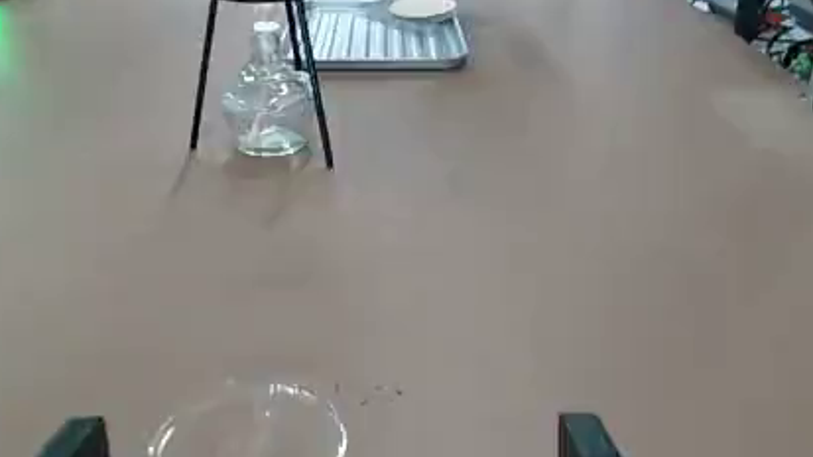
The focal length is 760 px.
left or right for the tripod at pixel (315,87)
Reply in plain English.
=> With the gripper as reference, the tripod at pixel (315,87) sits to the left.
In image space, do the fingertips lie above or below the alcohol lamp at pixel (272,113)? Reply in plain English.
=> The fingertips appear below the alcohol lamp at pixel (272,113) in the photo.
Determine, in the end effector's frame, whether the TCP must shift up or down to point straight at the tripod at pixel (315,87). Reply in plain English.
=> To aim directly at the tripod at pixel (315,87), the end effector must shift, in its own frame, up.
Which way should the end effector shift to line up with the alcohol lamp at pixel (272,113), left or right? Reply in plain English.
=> With respect to the fingers, the alcohol lamp at pixel (272,113) is located on the left.
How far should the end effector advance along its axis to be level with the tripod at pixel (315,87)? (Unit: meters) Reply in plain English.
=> For the fingertips to be even with the tripod at pixel (315,87), the arm must advance 0.408 meters.
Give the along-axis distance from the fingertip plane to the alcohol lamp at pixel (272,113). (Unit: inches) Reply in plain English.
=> Moving straight along its axis, the tool tip reaches the level of the alcohol lamp at pixel (272,113) after 16.5 inches.
